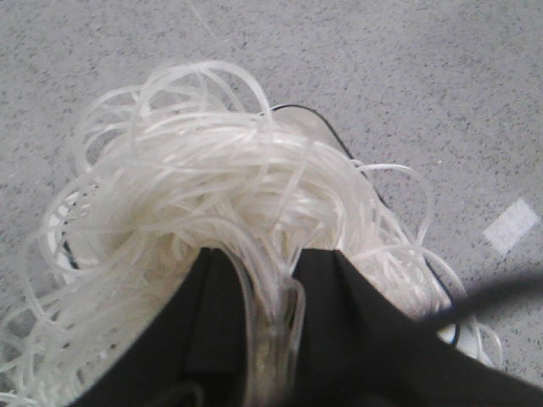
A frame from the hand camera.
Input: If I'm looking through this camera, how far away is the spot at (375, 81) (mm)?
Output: The spot at (375, 81) sits about 288 mm away.
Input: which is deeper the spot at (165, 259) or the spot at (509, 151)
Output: The spot at (509, 151) is further.
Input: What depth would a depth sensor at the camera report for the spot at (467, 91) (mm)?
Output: Close to 304 mm.
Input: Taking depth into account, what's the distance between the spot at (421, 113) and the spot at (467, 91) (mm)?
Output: I get 47 mm.
